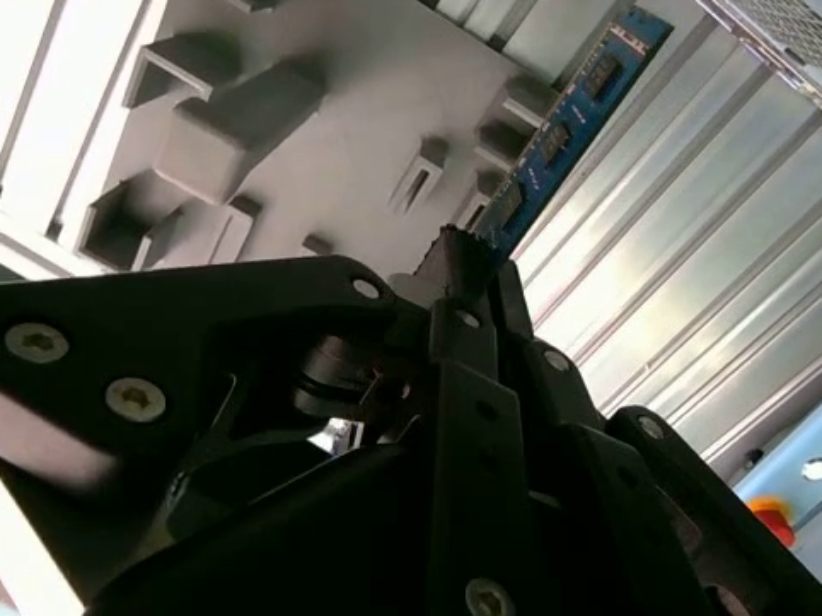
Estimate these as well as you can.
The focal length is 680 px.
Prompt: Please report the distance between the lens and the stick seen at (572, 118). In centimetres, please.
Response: 15.1cm

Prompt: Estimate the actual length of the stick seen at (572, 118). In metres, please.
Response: 0.060m

